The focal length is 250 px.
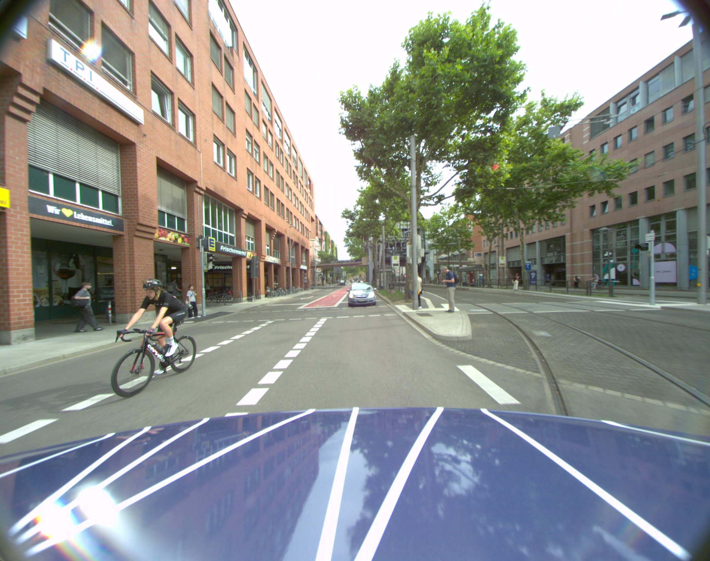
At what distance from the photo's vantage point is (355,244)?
238 ft

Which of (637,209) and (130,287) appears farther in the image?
(637,209)

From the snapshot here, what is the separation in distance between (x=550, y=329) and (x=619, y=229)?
29274 millimetres

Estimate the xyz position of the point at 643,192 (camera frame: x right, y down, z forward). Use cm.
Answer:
(2712, -854, 2355)

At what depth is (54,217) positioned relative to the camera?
7866 millimetres

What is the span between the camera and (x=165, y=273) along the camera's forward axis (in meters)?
17.3

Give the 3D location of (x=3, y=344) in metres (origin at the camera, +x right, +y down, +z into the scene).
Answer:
(-9.61, 1.66, 6.78)

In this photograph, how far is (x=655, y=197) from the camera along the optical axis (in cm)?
2260

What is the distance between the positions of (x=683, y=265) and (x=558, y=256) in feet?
44.6

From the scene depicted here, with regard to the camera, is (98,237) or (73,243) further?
(73,243)

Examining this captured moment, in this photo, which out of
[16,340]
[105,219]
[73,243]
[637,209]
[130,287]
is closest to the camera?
[16,340]

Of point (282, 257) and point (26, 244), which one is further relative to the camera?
point (282, 257)

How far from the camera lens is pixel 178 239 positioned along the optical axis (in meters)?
13.3

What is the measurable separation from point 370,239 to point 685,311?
38.6 metres

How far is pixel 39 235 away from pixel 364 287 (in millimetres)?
14688

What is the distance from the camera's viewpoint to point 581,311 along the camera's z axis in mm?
11448

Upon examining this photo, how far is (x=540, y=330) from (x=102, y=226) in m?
15.7

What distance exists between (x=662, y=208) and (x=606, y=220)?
506 cm

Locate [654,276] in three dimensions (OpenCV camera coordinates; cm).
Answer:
(2764, -62, 2308)

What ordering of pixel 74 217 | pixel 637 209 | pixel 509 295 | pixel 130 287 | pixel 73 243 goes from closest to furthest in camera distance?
pixel 74 217 < pixel 130 287 < pixel 73 243 < pixel 509 295 < pixel 637 209

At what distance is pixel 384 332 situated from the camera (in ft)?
26.3

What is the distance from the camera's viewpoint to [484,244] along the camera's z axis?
5388cm

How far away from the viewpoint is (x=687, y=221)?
20.6 metres
